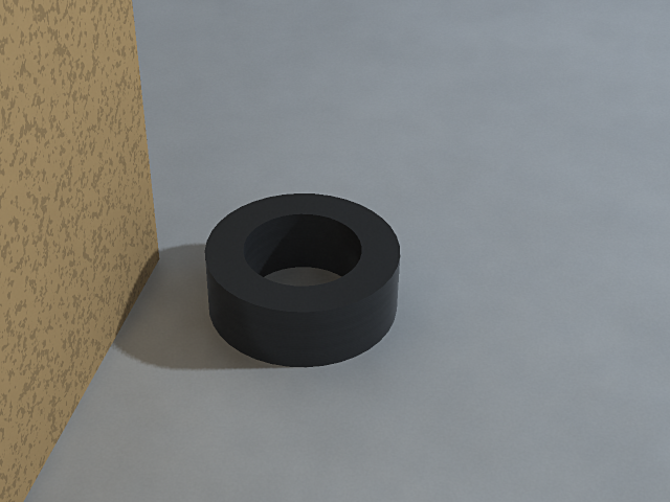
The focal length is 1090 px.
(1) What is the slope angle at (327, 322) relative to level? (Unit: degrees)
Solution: 90°.
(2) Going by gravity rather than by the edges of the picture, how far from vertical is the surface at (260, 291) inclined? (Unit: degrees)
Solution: 90°.
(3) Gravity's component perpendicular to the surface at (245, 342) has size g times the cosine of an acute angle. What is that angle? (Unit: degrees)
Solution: 90°.
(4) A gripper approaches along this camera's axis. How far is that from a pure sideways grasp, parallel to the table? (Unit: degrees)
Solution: 37°.
